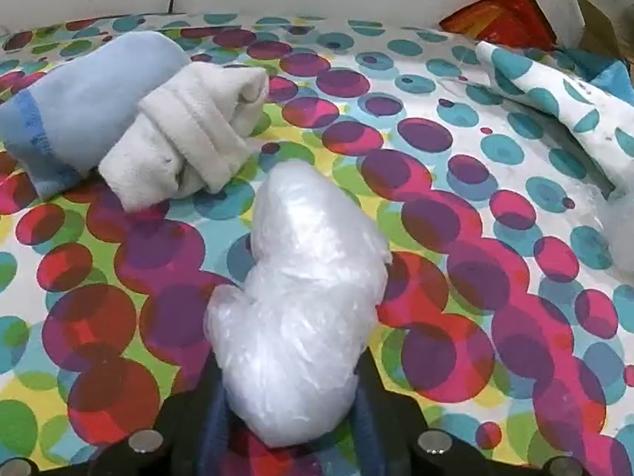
How far is the rolled light-blue sock at <80, 113> to the crumpled white translucent plastic bag at <303, 310> in cm? -> 12.6 cm
The length of the crumpled white translucent plastic bag at <303, 310> is what in cm? -> 6.7 cm
distance from camera to the rolled white sock at <189, 142> in cm? -> 15.0 cm
What's the camera's distance to the rolled light-blue sock at <80, 113> in cm? -> 16.1 cm
What distance is the crumpled white translucent plastic bag at <303, 310> from the camera at in cm? -> 10.2 cm
